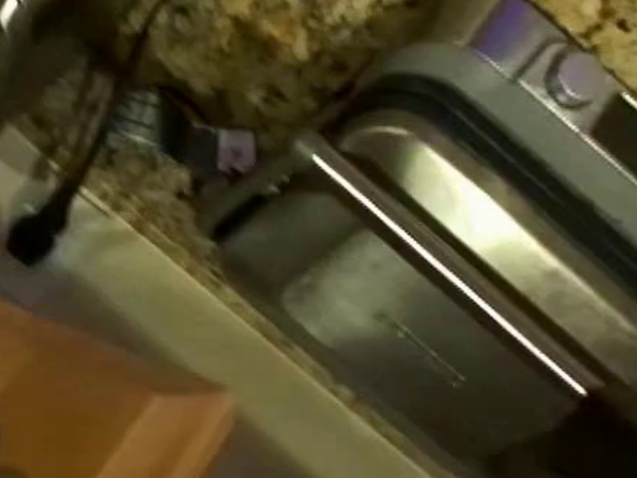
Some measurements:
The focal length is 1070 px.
Check if pixel (234, 353) is closer to camera than pixel (621, 177).

No

quick q: pixel (330, 29) under 43 cm from the cam?

No

What's the length of the vector from pixel (344, 426) to pixel (330, 29)? Report lengths in cm.

32.3 cm

